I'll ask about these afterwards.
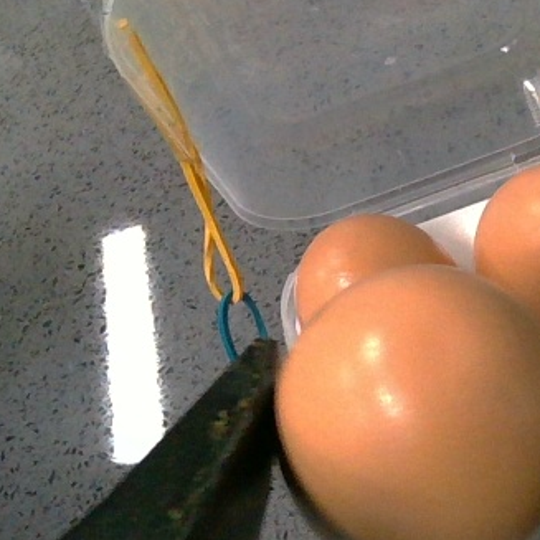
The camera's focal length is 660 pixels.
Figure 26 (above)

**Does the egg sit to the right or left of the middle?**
Right

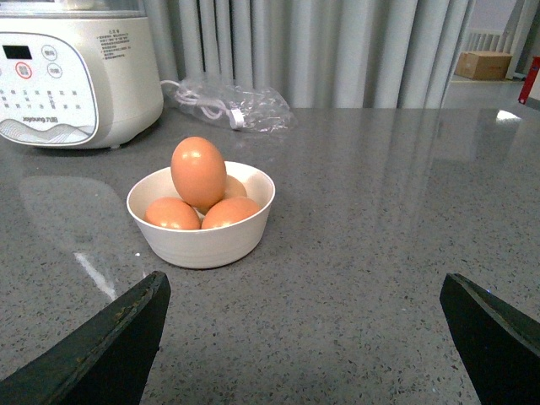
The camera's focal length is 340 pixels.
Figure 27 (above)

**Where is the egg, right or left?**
Left

